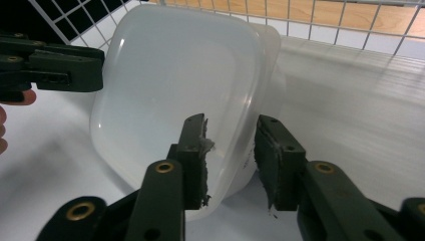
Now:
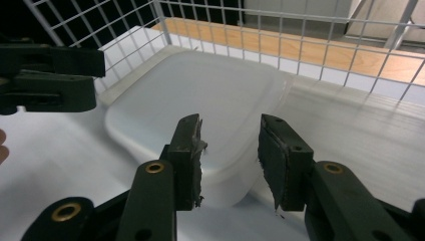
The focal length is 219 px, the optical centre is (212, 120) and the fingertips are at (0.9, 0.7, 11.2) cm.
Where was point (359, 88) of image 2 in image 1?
[381, 51]
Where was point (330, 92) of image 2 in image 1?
[347, 57]
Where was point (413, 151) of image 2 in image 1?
out of view
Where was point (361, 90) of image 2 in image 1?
[383, 53]
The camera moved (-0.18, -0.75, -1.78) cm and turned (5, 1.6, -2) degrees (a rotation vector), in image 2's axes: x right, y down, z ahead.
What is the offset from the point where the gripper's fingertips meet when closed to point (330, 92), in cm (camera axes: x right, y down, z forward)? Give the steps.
Same point in image 1: (347, 57)
Lens distortion: small
Corrected for the turn = (347, 57) rotated by (-5, -1.6, 2) degrees = (338, 83)
Parallax in y = 83 - 92 = -9 px, too small to triangulate
Depth ≈ 22.9 cm
Right of the camera ≈ 12.5 cm
Down from the camera ≈ -2.9 cm
From the fingertips = (right, down, depth) - fingertips = (12.5, -2.9, 22.9) - (0.9, 0.7, 11.2) = (11.6, -3.6, 11.7) cm
Between the fingers? no
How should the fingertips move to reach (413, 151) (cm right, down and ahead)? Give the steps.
Same point in image 1: out of view, so can't triangulate
Depth ≈ 17.1 cm
Right of the camera ≈ 15.9 cm
Down from the camera ≈ 2.4 cm
From the fingertips = (right, down, depth) - fingertips = (15.9, 2.4, 17.1) - (0.9, 0.7, 11.2) = (15.0, 1.7, 5.9) cm
Between the fingers? no
